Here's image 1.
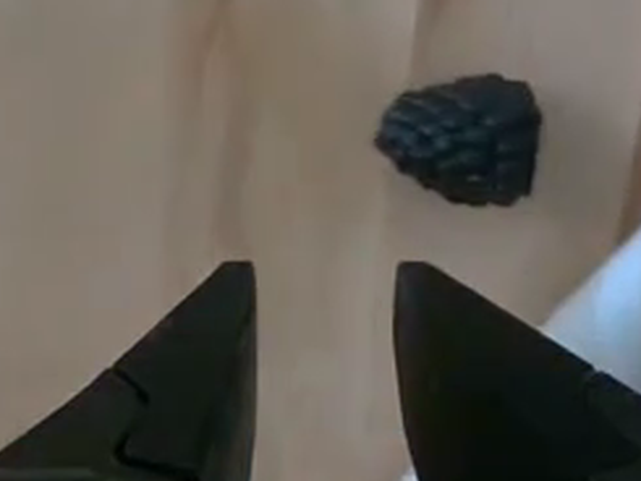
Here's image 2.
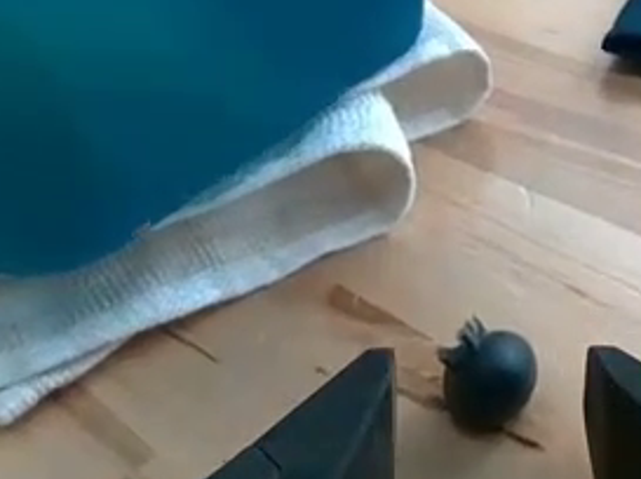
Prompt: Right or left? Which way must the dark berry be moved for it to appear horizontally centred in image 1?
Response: left

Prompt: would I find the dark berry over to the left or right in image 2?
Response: right

